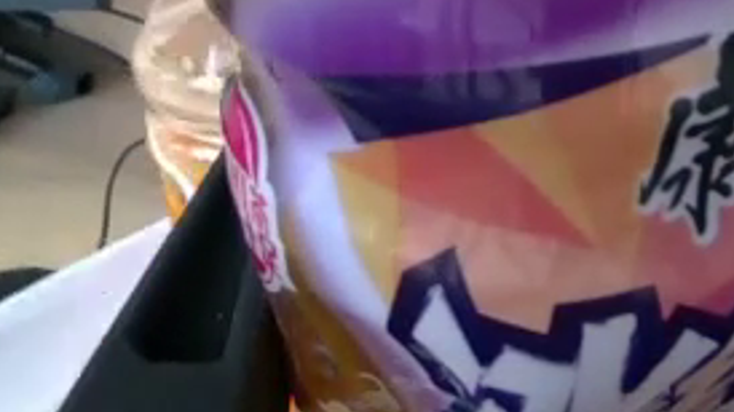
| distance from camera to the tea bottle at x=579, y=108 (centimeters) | 6 |
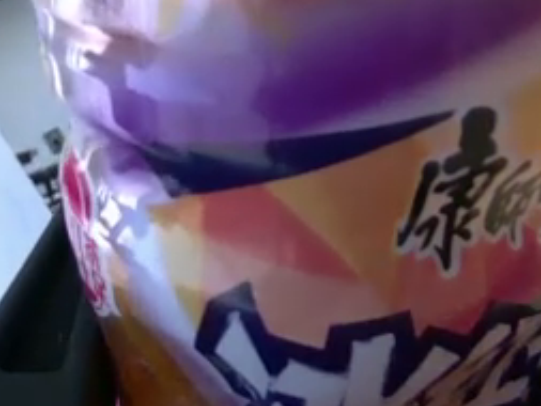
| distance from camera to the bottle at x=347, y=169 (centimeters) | 6 |
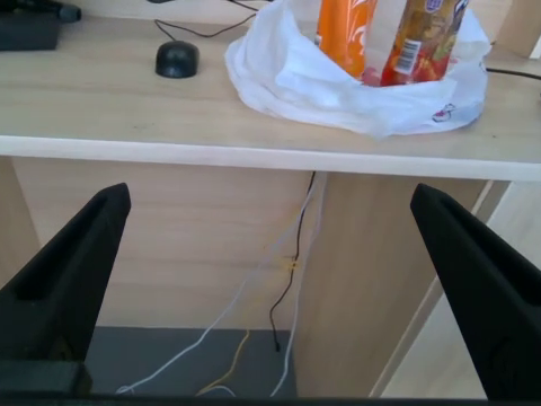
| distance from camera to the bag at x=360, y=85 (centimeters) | 28 |
